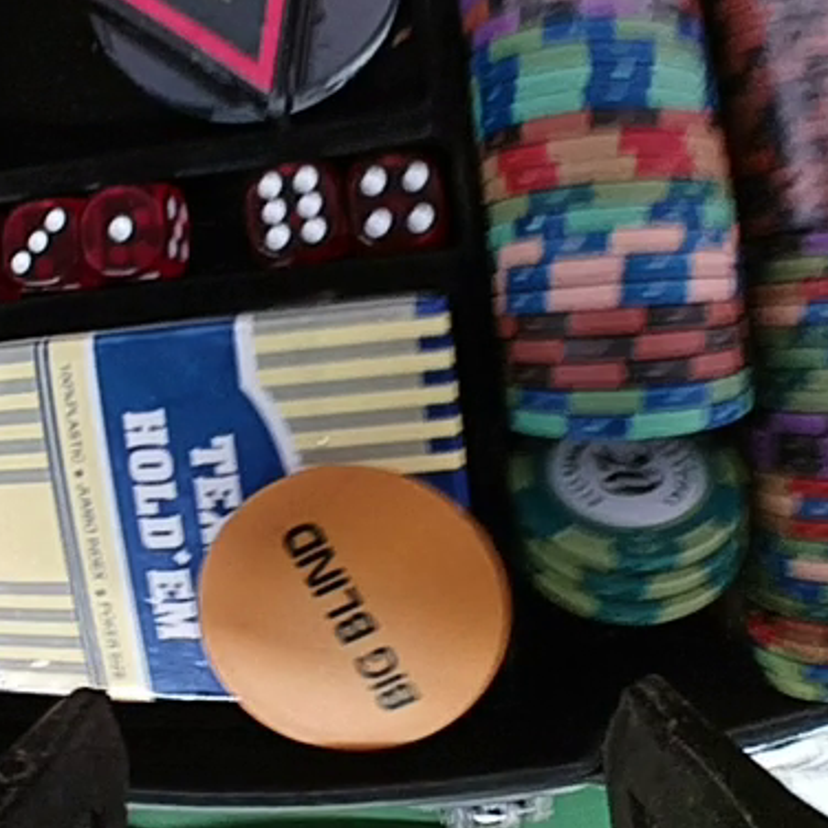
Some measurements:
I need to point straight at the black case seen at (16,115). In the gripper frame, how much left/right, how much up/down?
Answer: 7.0 centimetres left, then 7.1 centimetres up
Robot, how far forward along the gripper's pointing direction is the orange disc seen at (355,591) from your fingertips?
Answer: 2.2 centimetres
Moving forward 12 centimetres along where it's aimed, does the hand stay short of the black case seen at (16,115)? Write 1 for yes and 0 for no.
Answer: 0
